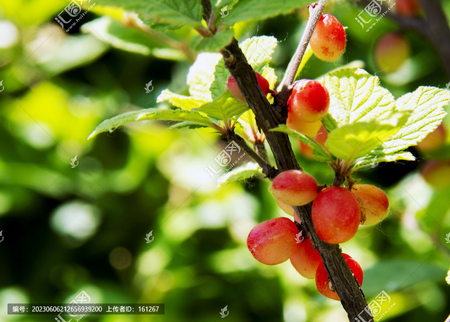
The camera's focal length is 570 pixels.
At full length, the branch @ (x=252, y=154) measures close to 0.016 meters.
From the image, the width of the unripe cherry @ (x=335, y=214) is estimated at 0.011 meters.
The z-distance from the camera to the branch @ (x=252, y=154) is 0.139 meters.
The range from the camera to the green leaf @ (x=150, y=115) is 0.129 meters.
